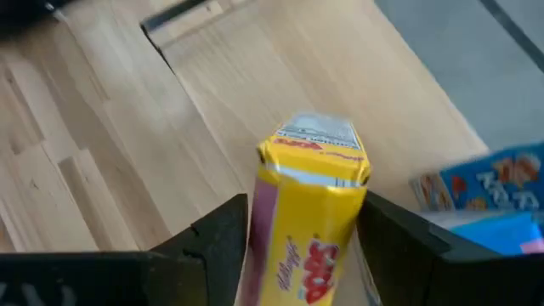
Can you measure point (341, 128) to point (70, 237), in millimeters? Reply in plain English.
I'd say 394mm.
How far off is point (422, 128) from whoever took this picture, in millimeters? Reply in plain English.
Approximately 237mm.
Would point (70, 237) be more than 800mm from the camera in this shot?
No.
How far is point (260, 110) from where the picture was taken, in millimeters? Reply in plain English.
Roughly 236mm from the viewpoint.
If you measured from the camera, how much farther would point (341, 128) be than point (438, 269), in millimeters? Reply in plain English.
About 63mm further away.
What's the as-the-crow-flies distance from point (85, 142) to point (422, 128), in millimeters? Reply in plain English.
Estimated: 415mm.
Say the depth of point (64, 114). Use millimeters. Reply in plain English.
The camera is 385mm from point (64, 114).
